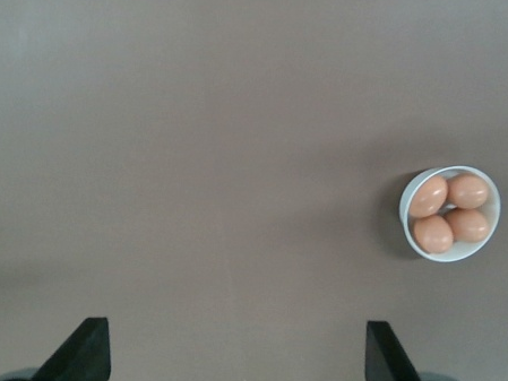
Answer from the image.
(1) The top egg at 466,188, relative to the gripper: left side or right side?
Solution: right
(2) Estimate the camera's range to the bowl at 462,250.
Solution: around 53.0 cm
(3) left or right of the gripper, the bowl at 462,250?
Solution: right
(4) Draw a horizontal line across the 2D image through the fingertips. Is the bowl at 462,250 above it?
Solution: yes
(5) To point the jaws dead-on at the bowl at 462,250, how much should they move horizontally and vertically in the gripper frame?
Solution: right by 24.8 cm, down by 8.0 cm
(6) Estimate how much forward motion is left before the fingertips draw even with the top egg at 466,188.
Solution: around 34.7 cm
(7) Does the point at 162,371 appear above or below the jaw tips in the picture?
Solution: below
